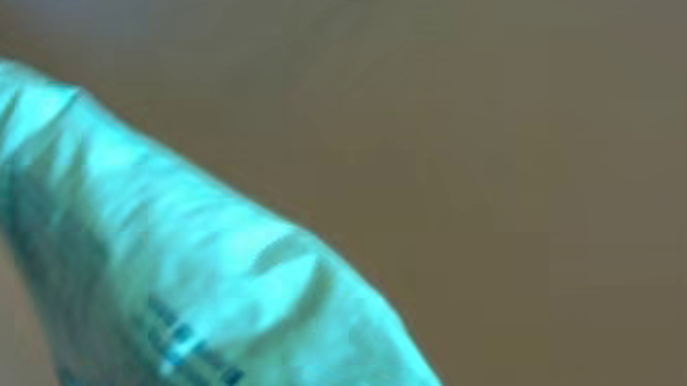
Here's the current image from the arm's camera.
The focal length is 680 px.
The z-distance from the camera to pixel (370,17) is 12.7 inches.
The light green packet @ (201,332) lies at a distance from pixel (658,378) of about 17.1 inches.
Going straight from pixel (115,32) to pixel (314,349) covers 12.7 inches.
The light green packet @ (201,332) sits 3.0 inches from the camera.
